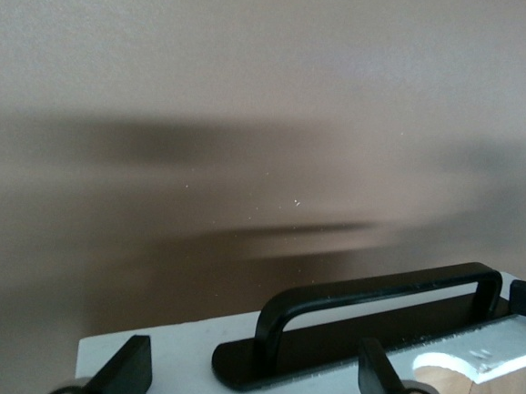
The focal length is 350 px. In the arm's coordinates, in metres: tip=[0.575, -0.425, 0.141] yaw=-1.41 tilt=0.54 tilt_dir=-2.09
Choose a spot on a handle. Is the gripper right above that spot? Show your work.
Handle: pixel (295, 302)
Where the gripper would land: (189, 222)
Offset right in the image ~ 0.024 m
Offset up in the image ~ 0.010 m, ignoring height (the point only appears below the landing spot because of the viewpoint)
Image right, in the arm's axes = (cos(yaw), sin(yaw)) = (cos(-1.41), sin(-1.41)) = (0.160, -0.987)
Image up, in the arm's axes = (-sin(yaw), cos(yaw)) = (0.987, 0.160)
Move = offset right * image right + offset up * image up = 0.024 * (0.160, -0.987) + 0.010 * (0.987, 0.160) = (0.014, -0.022) m
Goal = tip + move = (0.575, -0.425) + (0.014, -0.022) = (0.589, -0.447) m
Length of the move = sqrt(0.014**2 + (-0.022)**2) = 0.026 m
Lined up (within 0.02 m)? 0.026 >= 0.02, so no
